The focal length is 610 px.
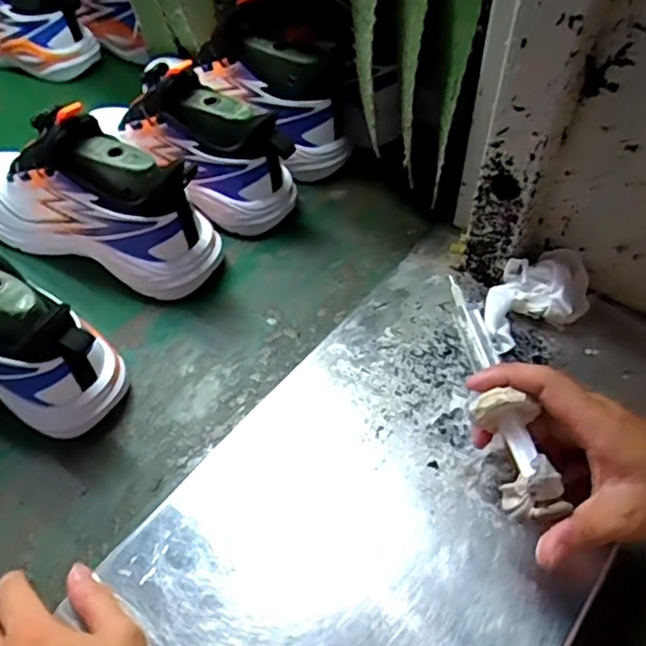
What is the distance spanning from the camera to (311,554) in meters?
0.36

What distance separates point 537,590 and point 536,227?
0.855 ft

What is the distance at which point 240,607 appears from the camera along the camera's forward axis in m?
0.35

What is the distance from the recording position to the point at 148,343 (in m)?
0.50

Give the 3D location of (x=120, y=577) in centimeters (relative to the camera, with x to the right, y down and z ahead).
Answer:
(-12.0, 15.1, 36.0)

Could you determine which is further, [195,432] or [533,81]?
[195,432]

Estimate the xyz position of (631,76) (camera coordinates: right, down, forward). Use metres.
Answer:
(0.179, -0.143, 0.352)

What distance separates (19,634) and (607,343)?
16.22 inches

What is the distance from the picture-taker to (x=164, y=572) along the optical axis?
360 mm

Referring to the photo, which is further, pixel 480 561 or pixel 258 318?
pixel 258 318

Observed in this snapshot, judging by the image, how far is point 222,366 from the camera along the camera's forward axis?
0.48 metres

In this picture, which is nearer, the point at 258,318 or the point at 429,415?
the point at 429,415

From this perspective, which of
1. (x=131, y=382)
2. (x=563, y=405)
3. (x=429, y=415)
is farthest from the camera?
(x=131, y=382)

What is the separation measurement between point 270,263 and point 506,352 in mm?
225

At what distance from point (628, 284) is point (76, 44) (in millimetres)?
653

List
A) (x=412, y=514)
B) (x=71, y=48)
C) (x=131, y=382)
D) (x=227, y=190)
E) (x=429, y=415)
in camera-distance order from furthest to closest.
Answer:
(x=71, y=48) > (x=227, y=190) > (x=131, y=382) > (x=429, y=415) > (x=412, y=514)

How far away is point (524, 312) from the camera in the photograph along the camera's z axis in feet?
1.50

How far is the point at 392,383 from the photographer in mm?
436

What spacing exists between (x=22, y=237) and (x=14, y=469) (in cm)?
22.7

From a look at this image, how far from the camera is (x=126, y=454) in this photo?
0.44 metres

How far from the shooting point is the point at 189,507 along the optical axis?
38.7 centimetres

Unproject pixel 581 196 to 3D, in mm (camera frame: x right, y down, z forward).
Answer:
(182, -89, 427)

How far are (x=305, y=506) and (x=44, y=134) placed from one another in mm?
354
